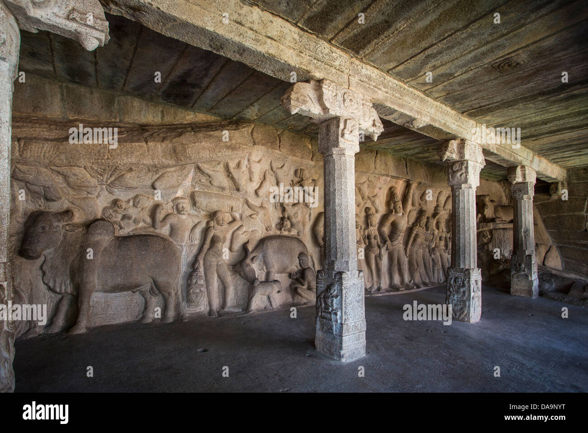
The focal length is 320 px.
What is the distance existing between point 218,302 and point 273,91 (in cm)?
346

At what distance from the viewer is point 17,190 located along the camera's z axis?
4.09 metres

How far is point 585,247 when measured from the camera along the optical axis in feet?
29.2

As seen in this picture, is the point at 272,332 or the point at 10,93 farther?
the point at 272,332

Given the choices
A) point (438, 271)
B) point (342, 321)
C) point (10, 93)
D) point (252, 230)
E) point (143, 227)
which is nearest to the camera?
point (10, 93)

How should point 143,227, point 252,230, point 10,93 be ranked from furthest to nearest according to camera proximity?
point 252,230, point 143,227, point 10,93

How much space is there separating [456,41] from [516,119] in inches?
113

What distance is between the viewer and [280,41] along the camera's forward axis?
2.91m

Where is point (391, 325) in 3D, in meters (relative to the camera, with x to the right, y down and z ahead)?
(1.52, 1.70, 4.94)

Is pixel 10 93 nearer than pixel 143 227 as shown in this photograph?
Yes

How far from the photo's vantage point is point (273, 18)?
111 inches

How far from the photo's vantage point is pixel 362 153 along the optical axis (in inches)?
280

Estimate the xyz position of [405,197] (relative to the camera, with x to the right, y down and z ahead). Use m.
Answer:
(2.95, -0.51, 8.37)

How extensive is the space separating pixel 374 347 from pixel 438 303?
324 cm

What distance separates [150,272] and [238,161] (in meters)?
2.24

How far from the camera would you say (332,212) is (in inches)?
146

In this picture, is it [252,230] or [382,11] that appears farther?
[252,230]

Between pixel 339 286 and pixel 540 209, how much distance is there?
9575mm

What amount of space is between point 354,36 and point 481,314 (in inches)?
203

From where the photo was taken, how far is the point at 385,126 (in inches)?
217

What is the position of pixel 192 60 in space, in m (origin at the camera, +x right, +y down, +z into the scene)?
(-1.14, -1.75, 3.57)

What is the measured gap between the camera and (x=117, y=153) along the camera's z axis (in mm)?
4441

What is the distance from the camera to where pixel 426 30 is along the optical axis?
2943 mm
